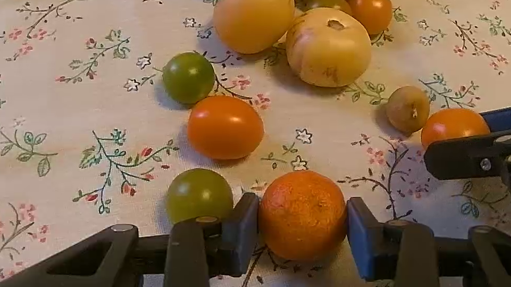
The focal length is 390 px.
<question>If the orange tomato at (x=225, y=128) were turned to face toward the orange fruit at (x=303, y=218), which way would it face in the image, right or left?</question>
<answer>right</answer>
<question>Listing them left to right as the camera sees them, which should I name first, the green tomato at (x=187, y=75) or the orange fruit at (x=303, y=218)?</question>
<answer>the green tomato</answer>
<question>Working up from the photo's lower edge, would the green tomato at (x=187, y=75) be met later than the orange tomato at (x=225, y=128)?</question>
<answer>yes</answer>
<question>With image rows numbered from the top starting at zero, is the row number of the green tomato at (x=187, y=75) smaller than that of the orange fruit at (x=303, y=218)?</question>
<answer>yes</answer>
